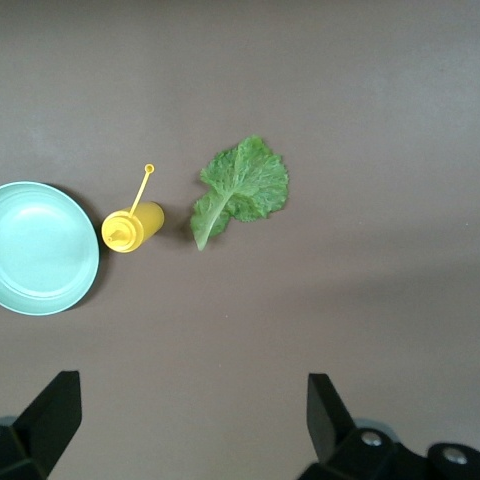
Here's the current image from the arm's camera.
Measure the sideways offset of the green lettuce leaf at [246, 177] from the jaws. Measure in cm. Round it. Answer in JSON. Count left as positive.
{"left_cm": -5}
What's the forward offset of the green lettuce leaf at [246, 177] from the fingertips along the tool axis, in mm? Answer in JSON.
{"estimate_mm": 390}
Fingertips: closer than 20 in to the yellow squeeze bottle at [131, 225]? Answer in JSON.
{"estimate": true}
